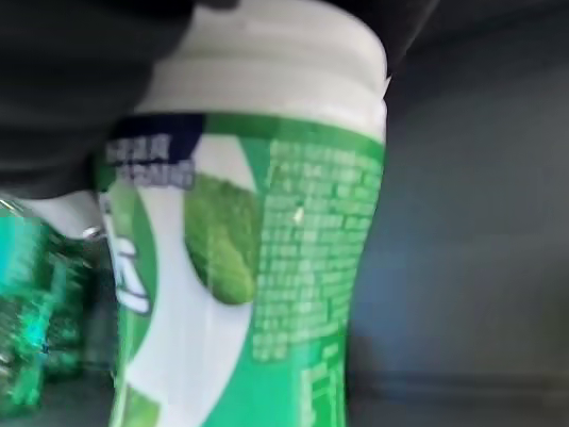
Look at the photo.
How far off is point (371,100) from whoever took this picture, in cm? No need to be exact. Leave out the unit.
7
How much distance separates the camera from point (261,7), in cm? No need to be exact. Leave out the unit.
5
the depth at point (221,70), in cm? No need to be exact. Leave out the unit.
6
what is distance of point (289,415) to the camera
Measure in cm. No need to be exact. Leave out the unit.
6
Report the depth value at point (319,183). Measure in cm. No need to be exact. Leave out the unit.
6
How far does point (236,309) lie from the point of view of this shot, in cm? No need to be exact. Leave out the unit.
6
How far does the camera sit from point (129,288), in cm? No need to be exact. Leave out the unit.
6
